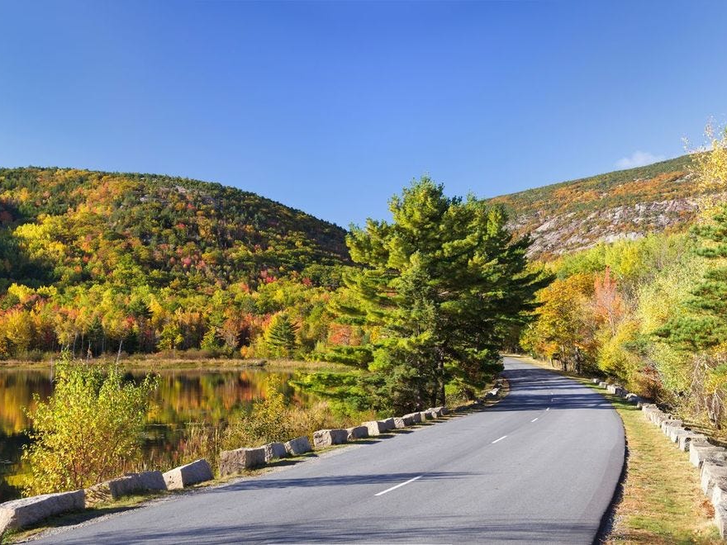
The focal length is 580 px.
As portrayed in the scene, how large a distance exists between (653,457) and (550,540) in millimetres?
9163

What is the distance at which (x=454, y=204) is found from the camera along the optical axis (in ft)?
110

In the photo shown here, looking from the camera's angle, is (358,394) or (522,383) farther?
(522,383)

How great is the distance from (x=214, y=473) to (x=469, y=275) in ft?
63.0

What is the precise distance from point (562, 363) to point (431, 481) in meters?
67.7

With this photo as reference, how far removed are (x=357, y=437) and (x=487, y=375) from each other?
62.0 ft

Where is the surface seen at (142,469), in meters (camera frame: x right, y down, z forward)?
(-7.06, 6.29, 18.53)

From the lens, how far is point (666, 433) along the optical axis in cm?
1949

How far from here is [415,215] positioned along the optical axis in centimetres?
2979

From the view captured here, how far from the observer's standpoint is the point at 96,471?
15.9 metres

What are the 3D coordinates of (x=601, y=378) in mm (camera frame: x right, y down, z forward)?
(25460, 11342, 62305)

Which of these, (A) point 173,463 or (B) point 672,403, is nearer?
(A) point 173,463

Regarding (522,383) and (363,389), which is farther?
(522,383)

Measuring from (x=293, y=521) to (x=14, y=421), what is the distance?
35224mm

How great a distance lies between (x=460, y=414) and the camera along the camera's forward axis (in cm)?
2555

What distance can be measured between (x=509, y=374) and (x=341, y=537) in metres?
52.4

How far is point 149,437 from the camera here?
96.7ft

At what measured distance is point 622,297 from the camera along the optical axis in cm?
6715

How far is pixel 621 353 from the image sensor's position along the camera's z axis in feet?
144

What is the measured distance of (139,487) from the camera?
10.5m

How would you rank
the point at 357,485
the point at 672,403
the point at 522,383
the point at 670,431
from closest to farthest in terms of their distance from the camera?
1. the point at 357,485
2. the point at 670,431
3. the point at 672,403
4. the point at 522,383

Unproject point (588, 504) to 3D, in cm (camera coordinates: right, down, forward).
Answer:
(372, 385, 964)

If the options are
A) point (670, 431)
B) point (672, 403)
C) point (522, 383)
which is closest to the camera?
point (670, 431)
